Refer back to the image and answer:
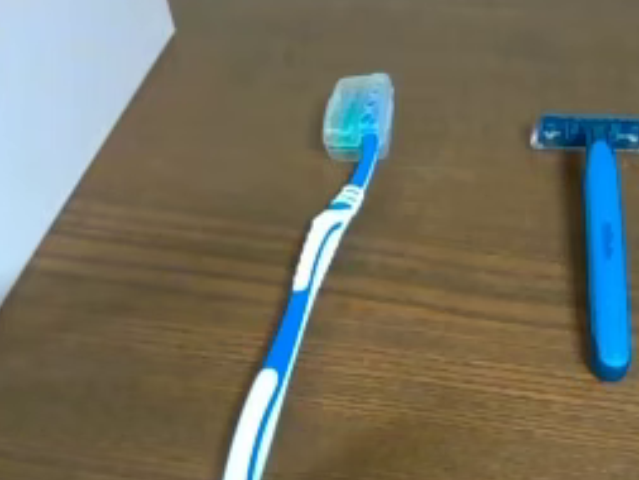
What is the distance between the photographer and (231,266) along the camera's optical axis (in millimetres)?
288

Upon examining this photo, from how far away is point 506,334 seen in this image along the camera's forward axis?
0.844 ft

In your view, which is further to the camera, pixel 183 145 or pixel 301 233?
pixel 183 145

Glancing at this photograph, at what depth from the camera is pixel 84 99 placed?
321 millimetres

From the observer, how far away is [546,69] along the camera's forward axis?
1.146ft

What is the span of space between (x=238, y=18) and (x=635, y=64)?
0.591ft

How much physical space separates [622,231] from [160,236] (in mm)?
161

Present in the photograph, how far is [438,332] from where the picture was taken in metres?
0.261

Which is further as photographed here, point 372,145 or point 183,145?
point 183,145

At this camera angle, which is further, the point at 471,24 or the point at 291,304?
the point at 471,24

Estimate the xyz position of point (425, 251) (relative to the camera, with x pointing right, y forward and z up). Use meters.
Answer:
(0.037, 0.285, -0.004)

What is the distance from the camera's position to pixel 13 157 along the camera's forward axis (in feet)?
0.918

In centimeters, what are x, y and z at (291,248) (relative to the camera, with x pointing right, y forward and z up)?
(-0.9, 29.1, -0.4)

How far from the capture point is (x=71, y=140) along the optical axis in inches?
12.36

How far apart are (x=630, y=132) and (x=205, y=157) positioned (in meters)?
0.162

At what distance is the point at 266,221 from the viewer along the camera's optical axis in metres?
0.302

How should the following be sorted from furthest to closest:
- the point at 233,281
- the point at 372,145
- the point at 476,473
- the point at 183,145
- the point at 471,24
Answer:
the point at 471,24 → the point at 183,145 → the point at 372,145 → the point at 233,281 → the point at 476,473

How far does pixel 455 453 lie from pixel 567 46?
0.206m

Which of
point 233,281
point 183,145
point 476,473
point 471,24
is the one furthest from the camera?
point 471,24

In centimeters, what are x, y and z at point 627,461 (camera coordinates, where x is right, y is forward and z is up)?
(8.7, 22.3, -6.2)

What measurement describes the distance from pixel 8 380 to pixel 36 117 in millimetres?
91

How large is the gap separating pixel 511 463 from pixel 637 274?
85 millimetres

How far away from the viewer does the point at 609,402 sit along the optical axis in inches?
9.29
